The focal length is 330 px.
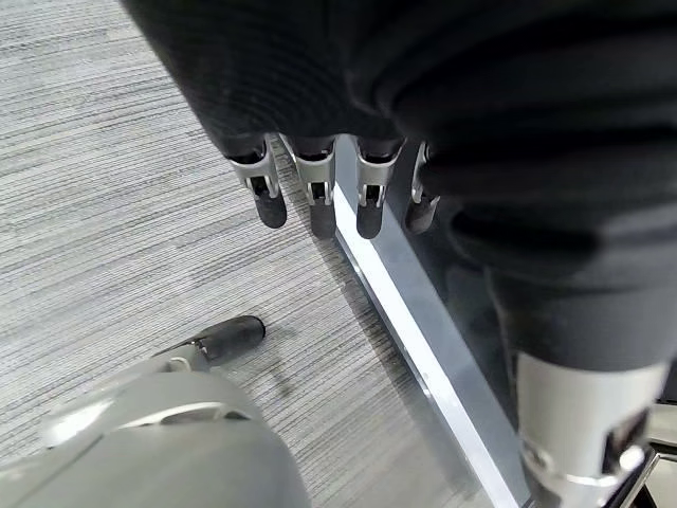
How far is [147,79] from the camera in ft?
1.75

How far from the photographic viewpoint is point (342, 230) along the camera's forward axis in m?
0.49

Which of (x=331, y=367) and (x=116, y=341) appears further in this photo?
(x=331, y=367)

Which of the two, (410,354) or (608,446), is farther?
(410,354)

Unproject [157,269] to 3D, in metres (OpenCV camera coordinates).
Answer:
(-0.292, -0.006, 0.515)

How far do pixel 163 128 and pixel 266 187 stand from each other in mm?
504

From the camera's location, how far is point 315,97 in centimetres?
6.8

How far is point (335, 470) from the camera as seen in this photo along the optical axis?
22.87 inches

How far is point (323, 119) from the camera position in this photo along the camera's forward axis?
0.246 ft

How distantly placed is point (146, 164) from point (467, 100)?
597 mm

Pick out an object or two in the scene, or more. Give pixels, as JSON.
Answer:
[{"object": "floor", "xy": [94, 211]}]

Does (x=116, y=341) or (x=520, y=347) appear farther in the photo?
(x=116, y=341)

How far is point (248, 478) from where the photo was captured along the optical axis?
9.9cm

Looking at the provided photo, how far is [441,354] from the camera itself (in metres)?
0.51

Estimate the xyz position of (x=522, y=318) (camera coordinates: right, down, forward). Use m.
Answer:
(0.035, 0.009, 0.066)

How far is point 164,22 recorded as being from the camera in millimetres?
57

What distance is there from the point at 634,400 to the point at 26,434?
662 mm

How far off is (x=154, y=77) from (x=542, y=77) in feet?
2.18
